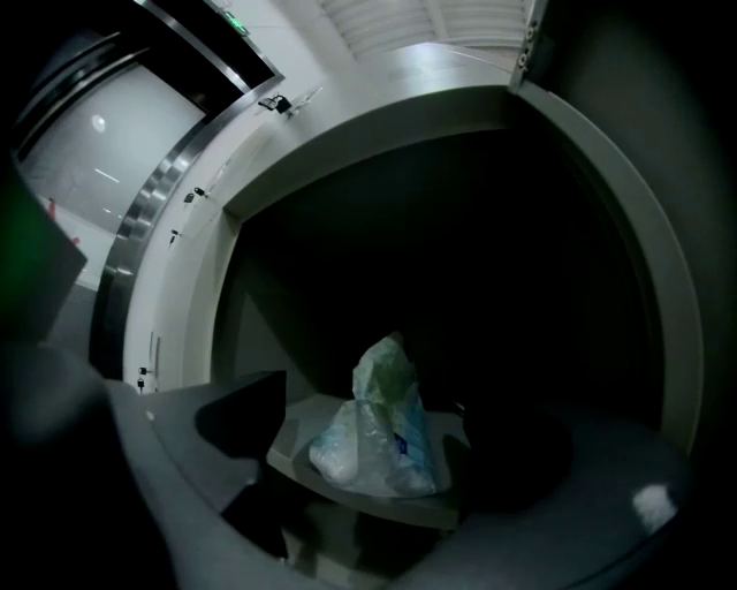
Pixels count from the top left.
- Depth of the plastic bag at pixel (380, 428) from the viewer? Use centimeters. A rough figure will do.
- 7 cm
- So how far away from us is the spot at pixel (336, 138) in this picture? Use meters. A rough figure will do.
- 0.08 m
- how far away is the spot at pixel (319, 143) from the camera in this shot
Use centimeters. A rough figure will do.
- 9 cm
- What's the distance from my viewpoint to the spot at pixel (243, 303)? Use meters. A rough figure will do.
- 0.16 m
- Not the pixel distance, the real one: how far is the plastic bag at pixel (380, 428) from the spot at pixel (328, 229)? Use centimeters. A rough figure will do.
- 16 cm
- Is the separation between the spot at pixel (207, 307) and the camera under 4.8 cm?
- no
